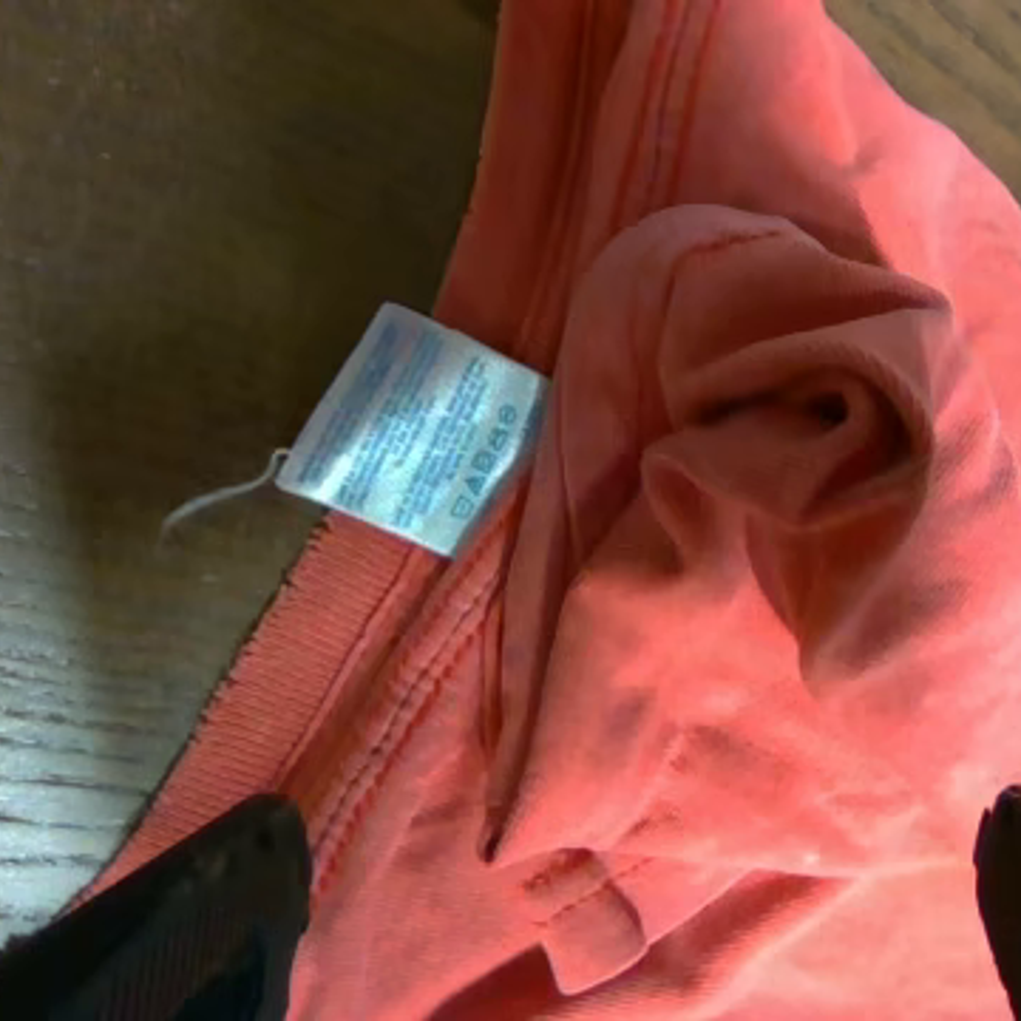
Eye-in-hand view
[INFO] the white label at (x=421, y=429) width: 0.029 m
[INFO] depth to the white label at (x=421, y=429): 0.138 m
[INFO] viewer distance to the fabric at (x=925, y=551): 0.137 m
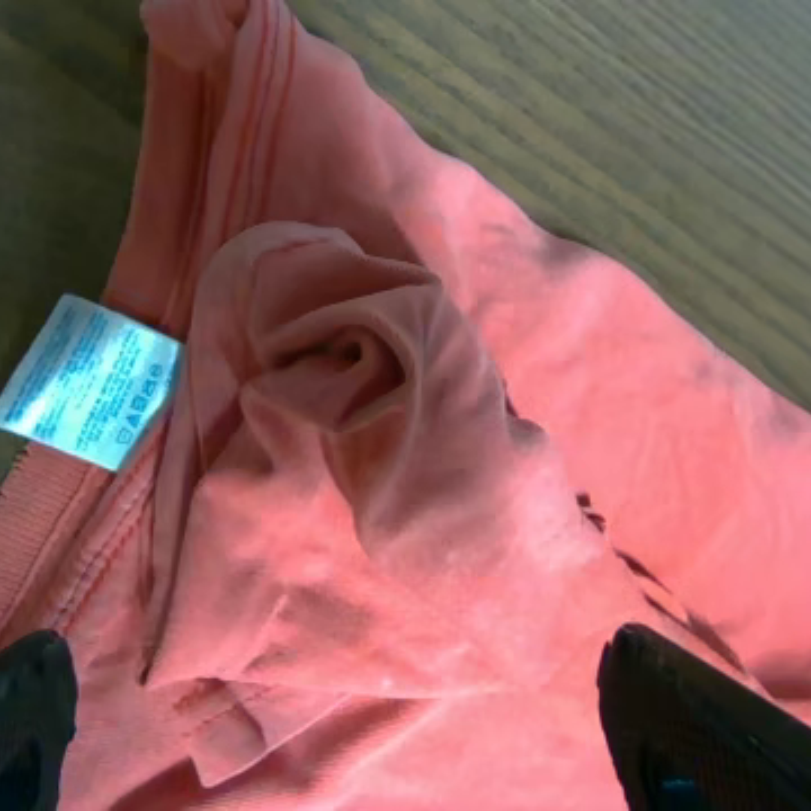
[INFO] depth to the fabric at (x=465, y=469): 0.146 m
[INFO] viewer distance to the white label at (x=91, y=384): 0.156 m
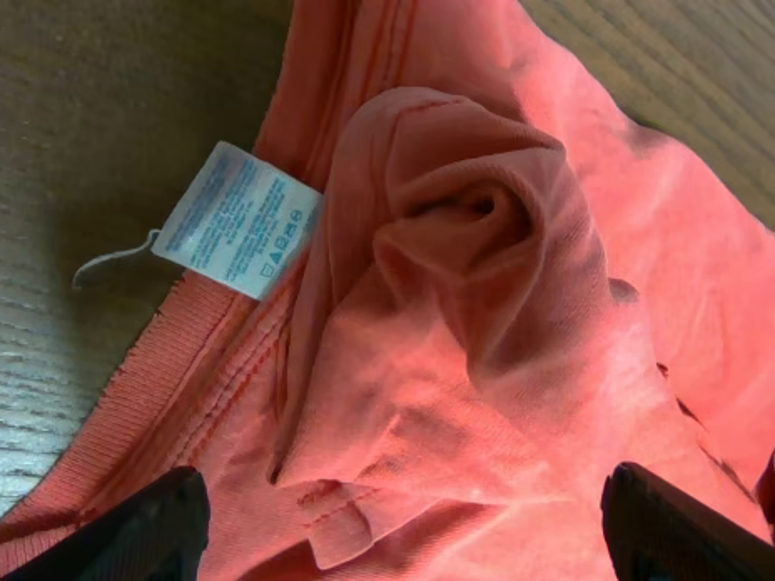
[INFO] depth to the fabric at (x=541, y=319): 0.129 m
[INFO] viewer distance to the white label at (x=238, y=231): 0.135 m
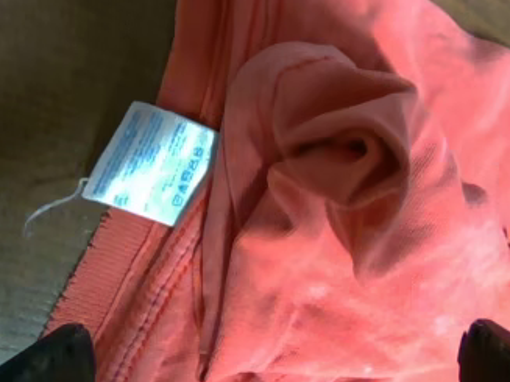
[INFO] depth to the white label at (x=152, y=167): 0.148 m
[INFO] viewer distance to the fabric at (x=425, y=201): 0.143 m
